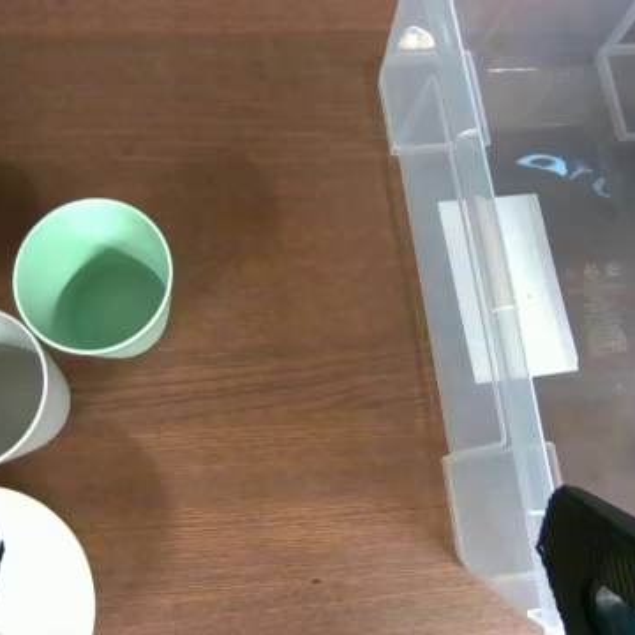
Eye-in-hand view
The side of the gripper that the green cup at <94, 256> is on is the left.
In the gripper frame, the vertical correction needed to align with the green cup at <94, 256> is 4 centimetres down.
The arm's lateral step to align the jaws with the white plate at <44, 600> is 12 centimetres left.
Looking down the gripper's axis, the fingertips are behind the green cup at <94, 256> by 25 centimetres.
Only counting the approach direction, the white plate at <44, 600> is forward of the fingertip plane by 14 centimetres.
